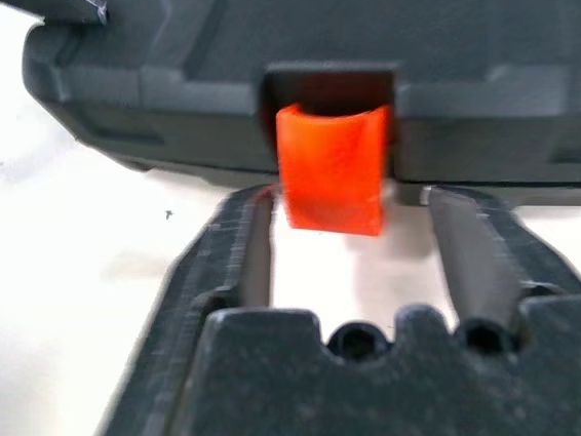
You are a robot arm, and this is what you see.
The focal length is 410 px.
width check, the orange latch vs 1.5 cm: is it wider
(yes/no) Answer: yes
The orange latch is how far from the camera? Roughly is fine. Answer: 10 cm
